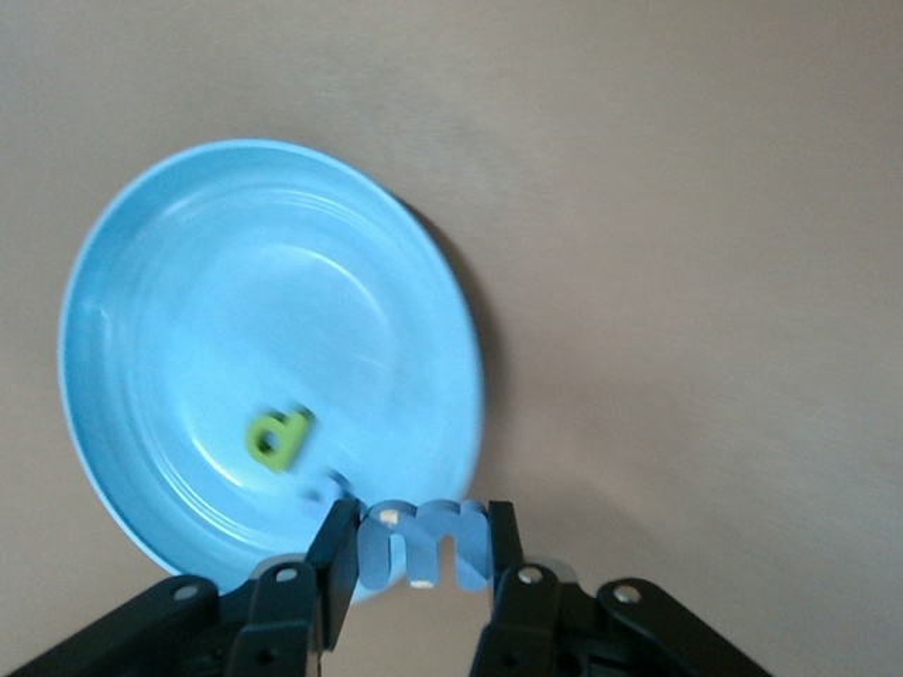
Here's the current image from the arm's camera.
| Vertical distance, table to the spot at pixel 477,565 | 3.1 inches |
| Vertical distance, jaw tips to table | 2.8 inches |
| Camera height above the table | 8.7 inches |
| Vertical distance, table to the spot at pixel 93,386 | 0.7 inches |
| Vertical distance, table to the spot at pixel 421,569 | 3.3 inches |
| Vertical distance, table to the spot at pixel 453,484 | 1.0 inches |
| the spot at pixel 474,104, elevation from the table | 0.0 inches |
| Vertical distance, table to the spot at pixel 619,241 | 0.0 inches |
